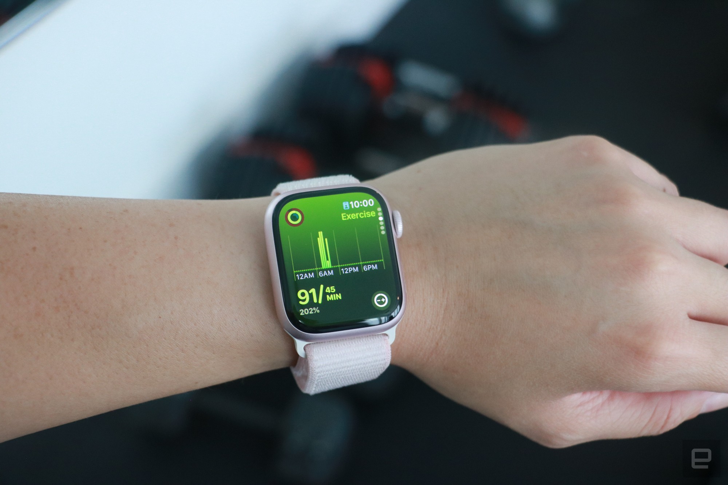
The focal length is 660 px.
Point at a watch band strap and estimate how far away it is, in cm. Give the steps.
Position in the image: (340, 352)
Opposite edges: (314, 179), (345, 384)
Size in pixels = √((345 − 314)² + (384 − 179)²) = 207 px
Physical size ≈ 5.8 cm
Depth = focal length × physical size ÷ size in pixels = 660 × 5.8 ÷ 207 = 18.5 cm
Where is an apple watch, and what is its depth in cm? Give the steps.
Position in the image: (335, 278)
Opposite edges: (326, 178), (345, 385)
Size in pixels = √((345 − 326)² + (385 − 178)²) = 208 px
Physical size ≈ 5.9 cm
Depth = focal length × physical size ÷ size in pixels = 660 × 5.9 ÷ 208 = 18.7 cm
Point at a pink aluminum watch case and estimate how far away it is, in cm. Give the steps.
Position in the image: (279, 290)
Opposite edges: (284, 192), (349, 336)
Size in pixels = √((349 − 284)² + (336 − 192)²) = 158 px
Physical size ≈ 4.4 cm
Depth = focal length × physical size ÷ size in pixels = 660 × 4.4 ÷ 158 = 18.4 cm
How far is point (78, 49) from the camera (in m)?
0.246
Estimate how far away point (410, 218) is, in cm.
20.6
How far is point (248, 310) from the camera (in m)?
0.188
